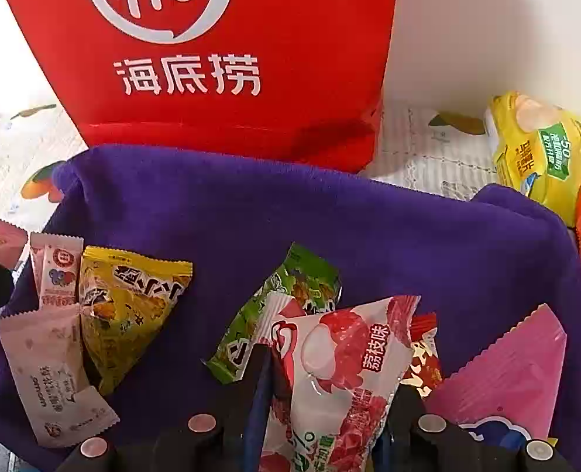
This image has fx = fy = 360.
In this image, the depth of the red bag located at (202, 10) is roughly 0.146m.
Given the surface at (193, 213) and the surface at (358, 124), the farther one from the lens is the surface at (193, 213).
The surface at (338, 233) is at a depth of 0.214m.
From where the picture was taken, the surface at (470, 179) is about 0.254m away.
Between the surface at (519, 226) and the surface at (345, 420), the one lying at greater depth is the surface at (519, 226).
The photo places the surface at (203, 271) at a depth of 0.213m.
Between the surface at (345, 420) and the surface at (470, 179), the distance is 0.231m.
Between the surface at (203, 271) and the red bag located at (202, 10), the distance is 0.146m.
